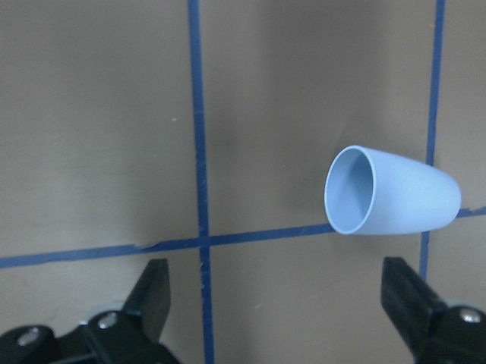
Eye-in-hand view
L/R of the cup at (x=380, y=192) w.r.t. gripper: right
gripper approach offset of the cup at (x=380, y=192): 12.6 centimeters
